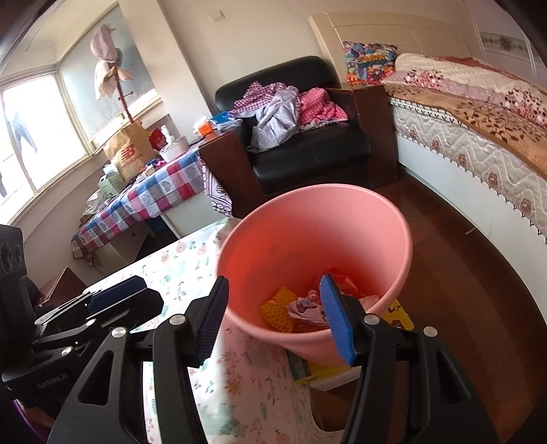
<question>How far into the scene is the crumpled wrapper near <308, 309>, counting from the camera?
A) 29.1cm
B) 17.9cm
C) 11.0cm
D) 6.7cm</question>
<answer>A)</answer>
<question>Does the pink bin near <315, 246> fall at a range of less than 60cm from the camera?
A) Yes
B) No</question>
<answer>A)</answer>
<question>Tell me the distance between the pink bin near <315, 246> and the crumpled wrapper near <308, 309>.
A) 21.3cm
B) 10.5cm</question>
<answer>B)</answer>
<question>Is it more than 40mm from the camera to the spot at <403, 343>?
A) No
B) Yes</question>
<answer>B)</answer>
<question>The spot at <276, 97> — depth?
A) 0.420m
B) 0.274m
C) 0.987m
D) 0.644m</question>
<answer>C)</answer>
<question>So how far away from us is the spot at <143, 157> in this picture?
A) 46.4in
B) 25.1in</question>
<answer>A)</answer>
